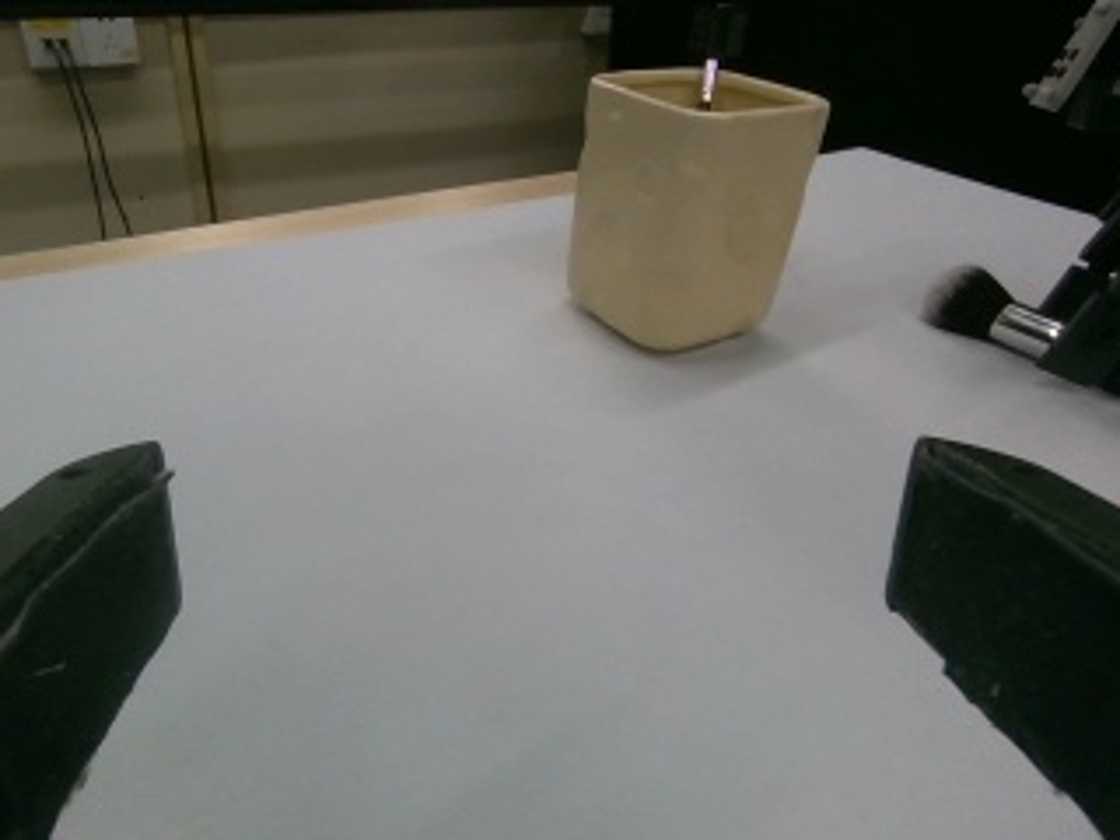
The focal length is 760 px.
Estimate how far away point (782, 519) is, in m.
0.261
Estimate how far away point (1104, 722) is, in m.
0.067
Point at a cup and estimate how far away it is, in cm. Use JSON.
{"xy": [694, 197], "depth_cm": 30.3}
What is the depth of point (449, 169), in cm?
176.1
